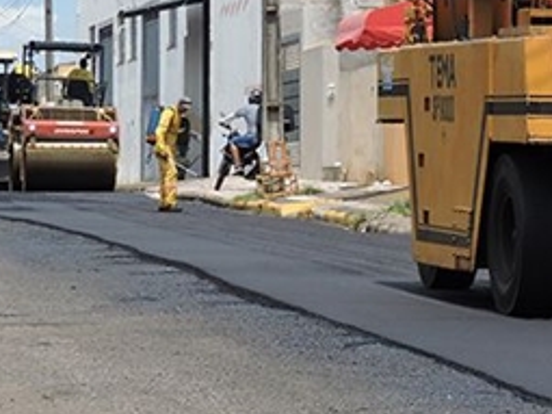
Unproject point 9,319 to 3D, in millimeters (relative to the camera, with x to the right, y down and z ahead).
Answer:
(-1781, 753, 15259)

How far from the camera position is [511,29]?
15444 mm

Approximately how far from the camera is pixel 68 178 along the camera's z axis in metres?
42.6

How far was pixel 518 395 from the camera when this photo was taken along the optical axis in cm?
1095

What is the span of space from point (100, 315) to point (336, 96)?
27645 mm

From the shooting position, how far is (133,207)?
3387cm

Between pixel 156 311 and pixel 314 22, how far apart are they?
3308cm

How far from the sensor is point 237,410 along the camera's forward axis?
1069 centimetres

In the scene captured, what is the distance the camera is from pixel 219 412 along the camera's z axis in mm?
10630

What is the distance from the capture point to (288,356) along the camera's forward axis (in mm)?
12662

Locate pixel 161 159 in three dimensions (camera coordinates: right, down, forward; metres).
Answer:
(-1.64, -0.68, 32.63)

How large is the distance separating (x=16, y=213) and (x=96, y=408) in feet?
62.1

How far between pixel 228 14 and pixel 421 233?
126 ft

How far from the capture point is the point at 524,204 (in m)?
14.7

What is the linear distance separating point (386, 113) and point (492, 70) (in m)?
2.92

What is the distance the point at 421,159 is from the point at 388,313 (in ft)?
7.05

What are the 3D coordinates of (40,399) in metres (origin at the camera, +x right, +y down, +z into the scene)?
(-1.17, 0.95, 11.28)

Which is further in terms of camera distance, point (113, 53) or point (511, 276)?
point (113, 53)

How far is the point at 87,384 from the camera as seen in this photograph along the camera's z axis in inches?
463
